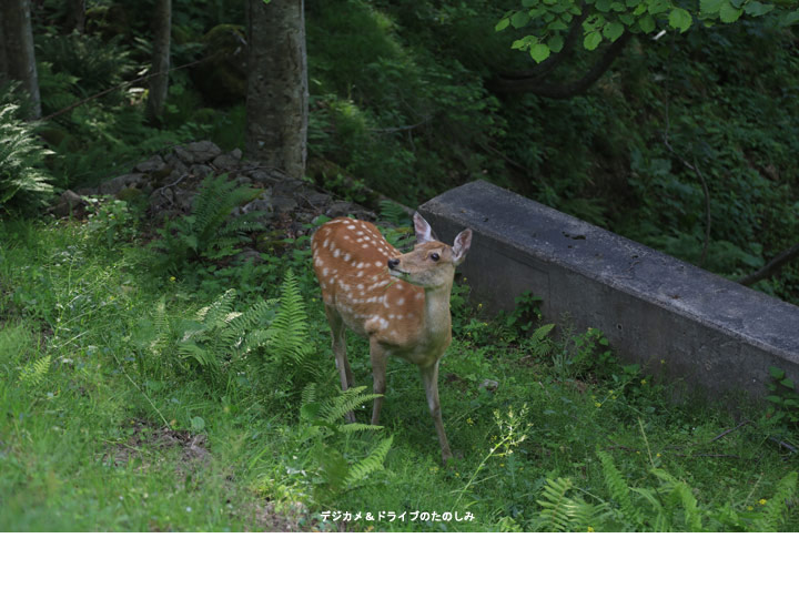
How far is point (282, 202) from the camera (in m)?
8.242
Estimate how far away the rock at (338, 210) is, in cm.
828.9
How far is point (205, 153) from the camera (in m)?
8.719
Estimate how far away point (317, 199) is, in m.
8.422
